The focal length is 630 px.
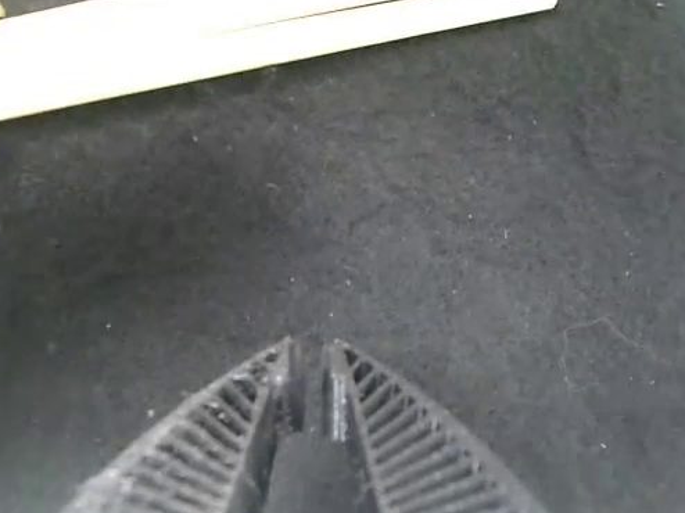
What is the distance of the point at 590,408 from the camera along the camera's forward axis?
16.9 centimetres

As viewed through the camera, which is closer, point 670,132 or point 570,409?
point 570,409

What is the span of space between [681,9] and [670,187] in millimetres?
65

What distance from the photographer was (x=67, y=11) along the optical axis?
0.544 feet

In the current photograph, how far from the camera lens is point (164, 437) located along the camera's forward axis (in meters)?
0.10

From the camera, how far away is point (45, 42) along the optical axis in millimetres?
162

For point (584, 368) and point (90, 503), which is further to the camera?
point (584, 368)

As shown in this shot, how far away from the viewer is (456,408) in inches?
6.37

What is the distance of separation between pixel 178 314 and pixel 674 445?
13.8 centimetres

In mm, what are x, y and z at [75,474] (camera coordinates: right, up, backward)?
(-60, -49, -141)

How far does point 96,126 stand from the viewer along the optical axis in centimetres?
16.1

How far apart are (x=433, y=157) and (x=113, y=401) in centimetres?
10.5

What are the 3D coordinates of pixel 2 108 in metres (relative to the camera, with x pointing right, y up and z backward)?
(-0.083, 0.036, -0.156)

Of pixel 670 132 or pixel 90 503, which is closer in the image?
pixel 90 503

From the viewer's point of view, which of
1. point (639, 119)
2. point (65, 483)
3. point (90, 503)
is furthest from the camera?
point (639, 119)

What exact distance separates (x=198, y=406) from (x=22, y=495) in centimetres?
6.1

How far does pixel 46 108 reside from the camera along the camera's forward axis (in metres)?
0.16

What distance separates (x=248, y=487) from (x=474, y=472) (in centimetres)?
3.5

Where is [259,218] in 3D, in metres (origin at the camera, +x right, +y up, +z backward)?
(-0.021, 0.010, -0.164)

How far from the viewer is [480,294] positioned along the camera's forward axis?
6.73 inches

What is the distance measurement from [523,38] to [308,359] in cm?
11.8

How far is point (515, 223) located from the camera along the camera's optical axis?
0.585 ft

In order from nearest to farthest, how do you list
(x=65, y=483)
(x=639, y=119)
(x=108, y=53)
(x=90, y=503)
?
(x=90, y=503) < (x=65, y=483) < (x=108, y=53) < (x=639, y=119)
